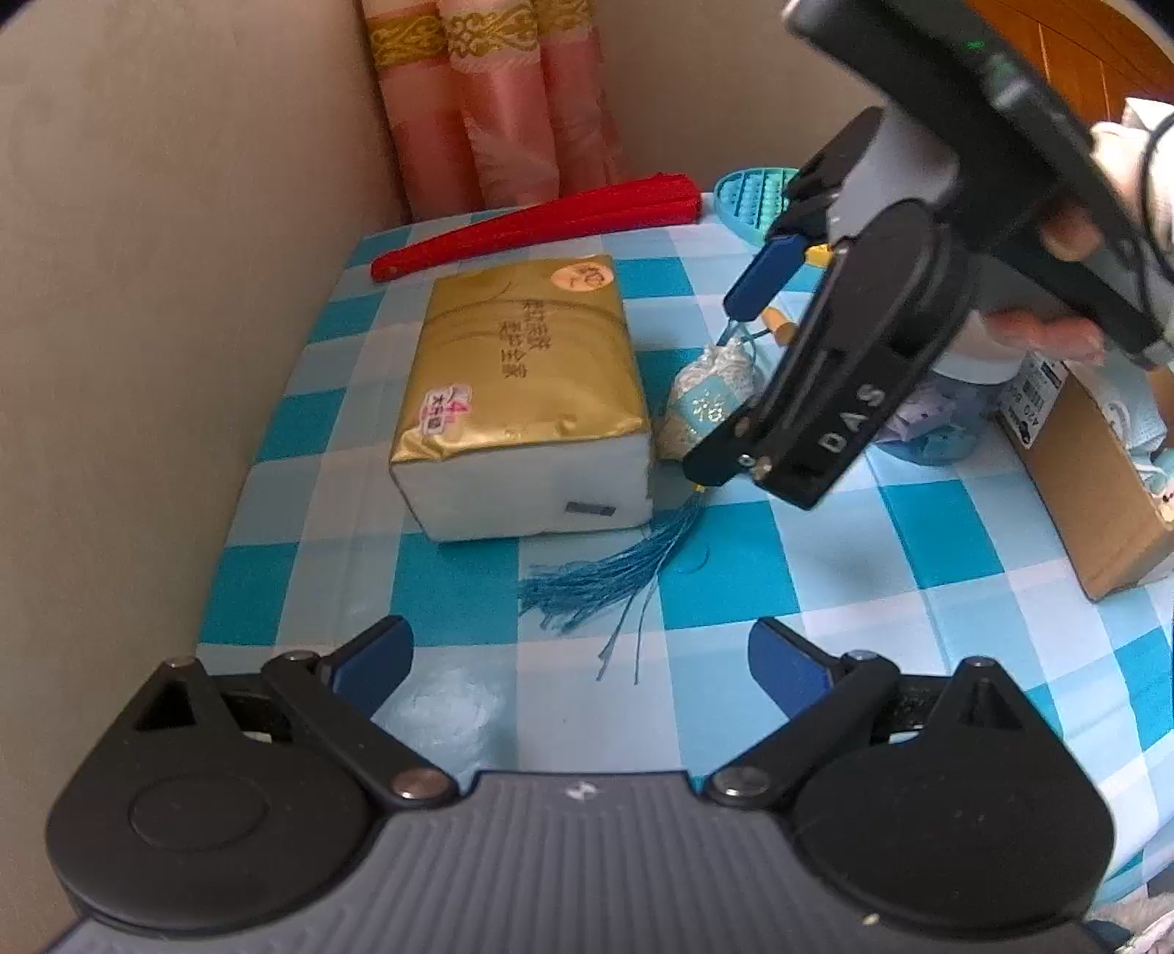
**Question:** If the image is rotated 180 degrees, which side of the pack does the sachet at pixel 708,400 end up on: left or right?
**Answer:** left

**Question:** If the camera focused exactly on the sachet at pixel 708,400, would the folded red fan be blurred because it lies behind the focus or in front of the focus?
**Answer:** behind the focus

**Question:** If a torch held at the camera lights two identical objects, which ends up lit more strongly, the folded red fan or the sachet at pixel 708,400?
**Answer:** the sachet

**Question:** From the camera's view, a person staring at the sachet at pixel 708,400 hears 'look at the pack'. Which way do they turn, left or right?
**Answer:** left

